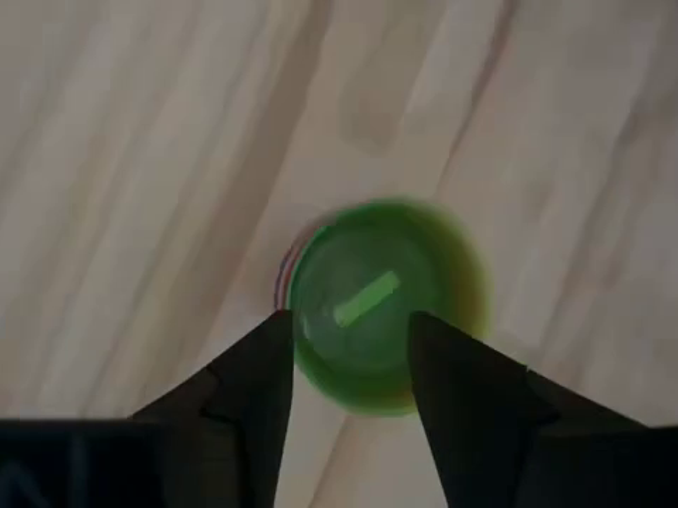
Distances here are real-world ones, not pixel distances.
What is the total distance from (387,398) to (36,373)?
0.686ft

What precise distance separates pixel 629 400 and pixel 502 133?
262 millimetres

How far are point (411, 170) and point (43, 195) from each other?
24.4 cm

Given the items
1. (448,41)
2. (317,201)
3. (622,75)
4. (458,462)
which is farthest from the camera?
(622,75)

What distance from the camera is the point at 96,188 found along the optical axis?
10.76 inches

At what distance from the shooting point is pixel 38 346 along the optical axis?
0.264 meters

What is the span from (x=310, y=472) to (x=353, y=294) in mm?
138

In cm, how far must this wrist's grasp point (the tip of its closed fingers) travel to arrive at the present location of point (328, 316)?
16.6

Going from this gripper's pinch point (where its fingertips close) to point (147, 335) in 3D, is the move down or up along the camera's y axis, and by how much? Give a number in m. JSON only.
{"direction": "down", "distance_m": 0.031}

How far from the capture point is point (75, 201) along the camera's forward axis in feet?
0.884

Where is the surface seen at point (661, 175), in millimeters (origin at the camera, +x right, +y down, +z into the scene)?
(286, -70, 417)

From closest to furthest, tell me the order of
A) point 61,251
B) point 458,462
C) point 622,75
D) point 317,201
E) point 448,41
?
point 458,462 → point 61,251 → point 317,201 → point 448,41 → point 622,75

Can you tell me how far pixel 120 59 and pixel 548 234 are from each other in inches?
13.39

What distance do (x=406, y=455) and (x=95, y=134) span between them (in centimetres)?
30.8

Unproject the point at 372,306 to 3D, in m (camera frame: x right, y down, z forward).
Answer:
(0.020, 0.032, 0.281)

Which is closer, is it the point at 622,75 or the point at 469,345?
the point at 469,345

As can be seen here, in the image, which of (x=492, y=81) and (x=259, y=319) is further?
(x=492, y=81)

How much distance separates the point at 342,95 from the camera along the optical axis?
12.69 inches

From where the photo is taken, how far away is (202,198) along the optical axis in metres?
0.293

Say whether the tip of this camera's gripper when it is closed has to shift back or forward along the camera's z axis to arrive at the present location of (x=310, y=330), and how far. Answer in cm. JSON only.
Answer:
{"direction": "forward", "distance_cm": 15.8}

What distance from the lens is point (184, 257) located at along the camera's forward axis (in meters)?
0.290

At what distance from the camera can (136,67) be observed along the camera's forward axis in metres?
0.280

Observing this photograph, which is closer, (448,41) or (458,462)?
(458,462)

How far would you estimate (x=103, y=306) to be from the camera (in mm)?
275

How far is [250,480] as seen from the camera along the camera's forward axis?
6.4 cm

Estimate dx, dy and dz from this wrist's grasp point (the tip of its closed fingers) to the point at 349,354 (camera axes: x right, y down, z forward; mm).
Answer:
(1, 39, 159)

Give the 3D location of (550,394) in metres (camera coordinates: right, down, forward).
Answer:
(0.031, 0.021, 0.068)
